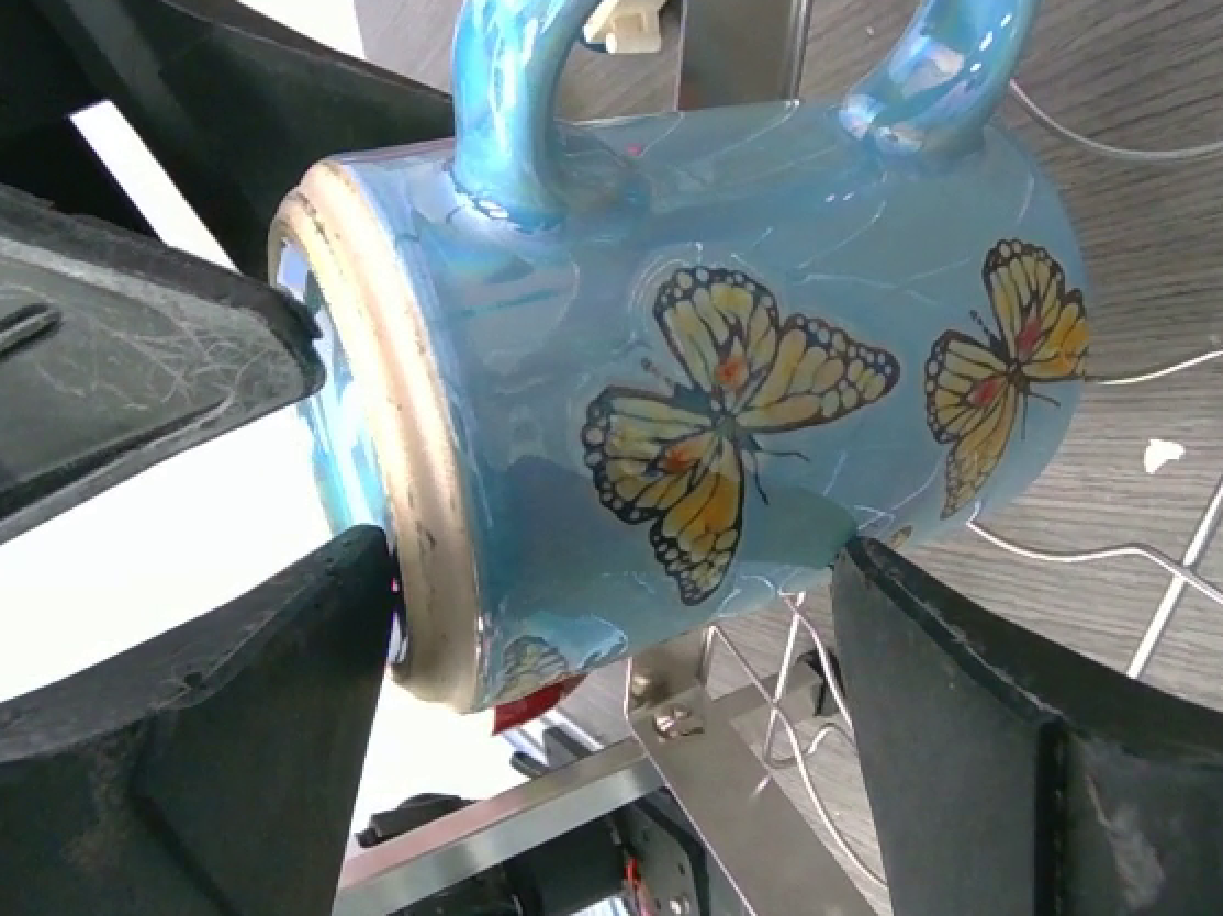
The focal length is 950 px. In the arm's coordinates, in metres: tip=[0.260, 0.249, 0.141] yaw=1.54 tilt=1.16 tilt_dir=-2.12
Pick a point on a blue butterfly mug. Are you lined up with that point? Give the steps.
Blue butterfly mug: pixel (701, 345)
Spot straight below the gripper: (1153, 417)
Gap right in the image ≈ 0.018 m, ignoring height (the point only appears left of the landing spot because of the viewpoint)
Gap up in the image ≈ 0.039 m
Image right, in the arm's axes = (cos(yaw), sin(yaw)) = (cos(1.54), sin(1.54)) = (0.031, 1.000)
Image up, in the arm's axes = (-sin(yaw), cos(yaw)) = (-1.000, 0.031)
Move = gap right × image right + gap up × image up = 0.018 × (0.031, 1.000) + 0.039 × (-1.000, 0.031) = (-0.038, 0.019) m
Goal = tip + move = (0.260, 0.249) + (-0.038, 0.019) = (0.222, 0.268) m
Length of the move = √((-0.038)² + 0.019²) = 0.042 m
Lined up (within 0.02 m)? 0.042 ≥ 0.02, so no
